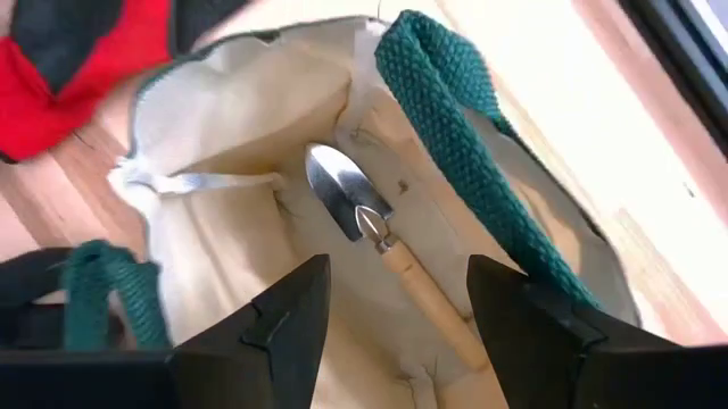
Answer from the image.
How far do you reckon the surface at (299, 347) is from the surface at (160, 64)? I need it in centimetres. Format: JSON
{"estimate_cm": 23.5}
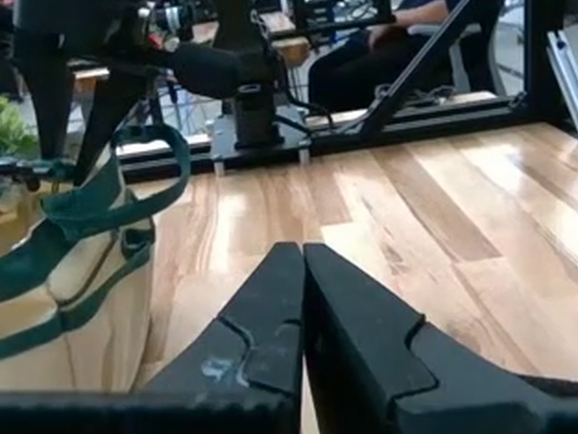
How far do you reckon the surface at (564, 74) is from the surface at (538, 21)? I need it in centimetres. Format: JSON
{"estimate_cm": 7.7}
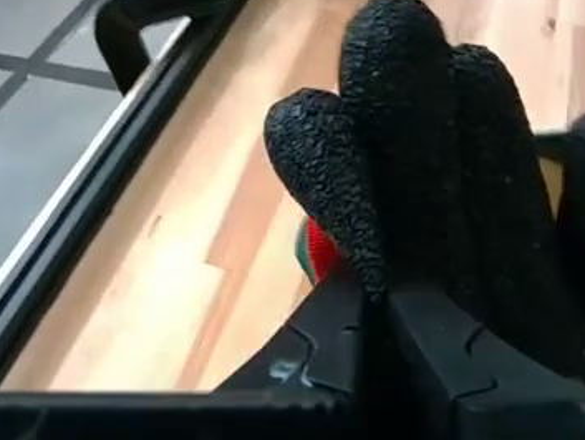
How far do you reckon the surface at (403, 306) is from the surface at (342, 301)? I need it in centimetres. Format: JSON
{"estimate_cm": 0.9}
